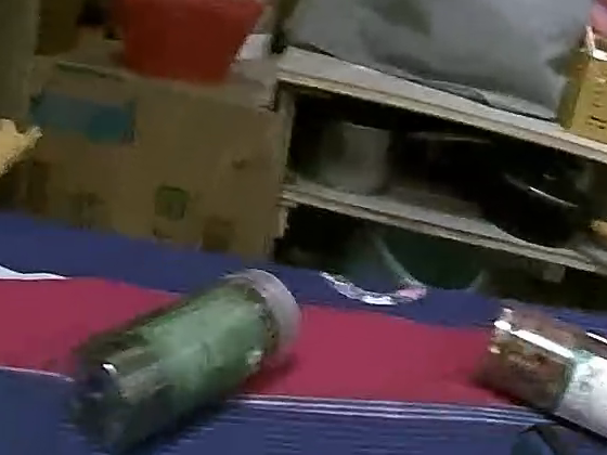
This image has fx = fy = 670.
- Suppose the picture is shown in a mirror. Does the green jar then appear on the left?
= no
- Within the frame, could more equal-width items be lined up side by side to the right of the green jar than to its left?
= yes
